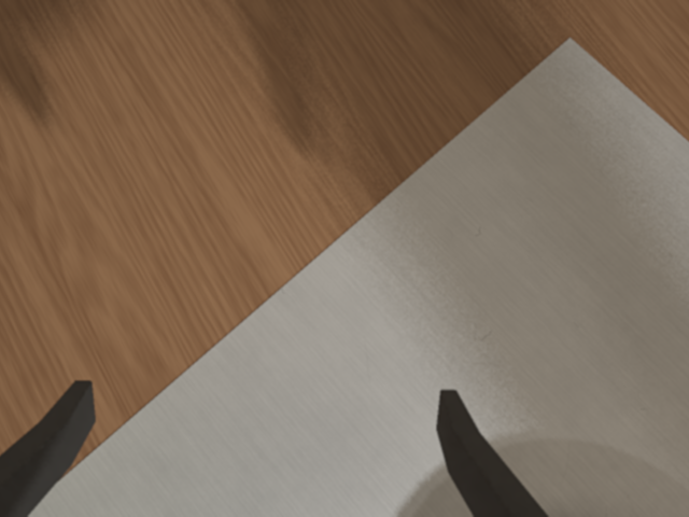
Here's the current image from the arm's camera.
What left-right and up-down translation of the end effector aligns it with pixel (193, 205), leaving depth alone?
A: left 36 millimetres, then up 19 millimetres
B: right 36 millimetres, then up 19 millimetres
A

What's the approach distance from the fingertips to pixel (193, 205)?
A: 204 millimetres
B: 111 millimetres
B

Would the hand remain short of pixel (14, 404) following a 29 millimetres forward move along its axis?
A: No
B: Yes
B

My fingers vs pixel (14, 404): how far apart, left to right?
A: left 99 millimetres
B: right 99 millimetres
A

